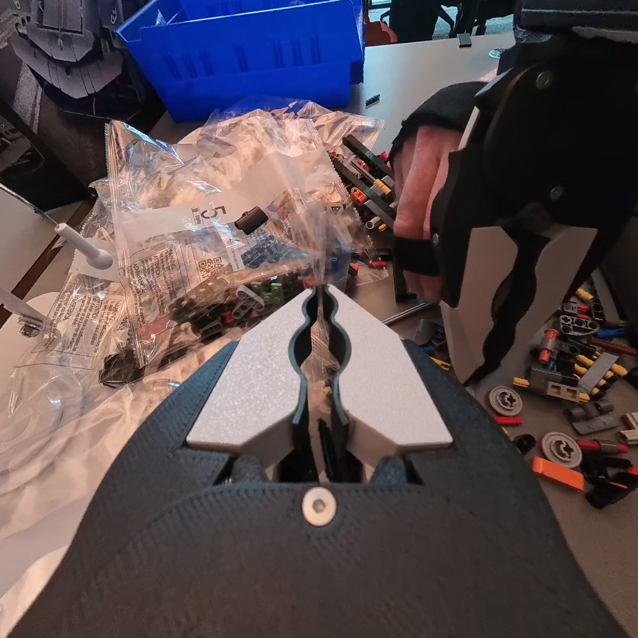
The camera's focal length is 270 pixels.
Pick the nearer of the plastic bag at column 193, row 209 and the blue bin at column 249, row 51.
A) the blue bin
B) the plastic bag
=> B
Pick the nearer of pixel column 485, row 230 and pixel column 453, row 615.
A) pixel column 485, row 230
B) pixel column 453, row 615
=> B
Pick the nearer of pixel column 93, row 400 and pixel column 197, row 30.
A) pixel column 93, row 400
B) pixel column 197, row 30
=> A
Pick the nearer of pixel column 79, row 90 and pixel column 35, row 296.
A) pixel column 79, row 90
B) pixel column 35, row 296
=> B
Can you tell how far pixel column 294, row 317 is from the camera?
A) 2.0 in
B) 0.9 in
C) 0.4 in
D) 4.2 in
=> D
distance from the blue bin at column 249, row 51 to the plastic bag at column 193, row 209?
A) 20.6 in
B) 9.8 in
C) 6.8 in
D) 14.2 in
=> B
